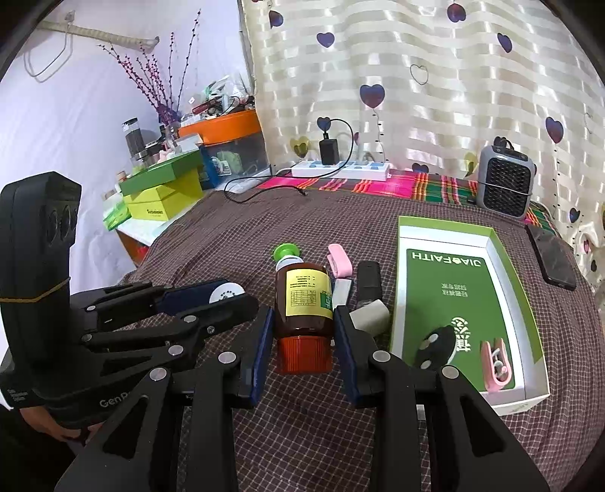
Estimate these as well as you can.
the surface at (371, 86) distance from viewpoint - 44 cm.
estimated depth of the surface at (211, 70) - 63 cm.
depth reading for the surface at (394, 126) - 49 cm.
depth reading for the surface at (245, 145) - 63 cm.
closest to lens, the surface at (425, 359) or the surface at (218, 91) - The surface at (425, 359).
Euclidean the surface at (394, 126)–the surface at (245, 145) - 43 cm.
